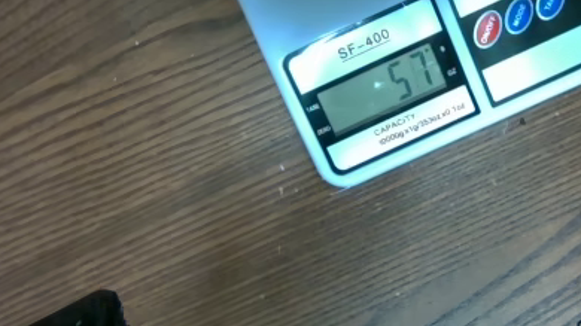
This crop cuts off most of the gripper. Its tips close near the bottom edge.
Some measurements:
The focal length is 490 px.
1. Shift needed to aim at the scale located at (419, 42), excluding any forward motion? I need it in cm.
2.4 cm to the right, 2.3 cm up
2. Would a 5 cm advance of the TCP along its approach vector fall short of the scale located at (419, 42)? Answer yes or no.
Yes
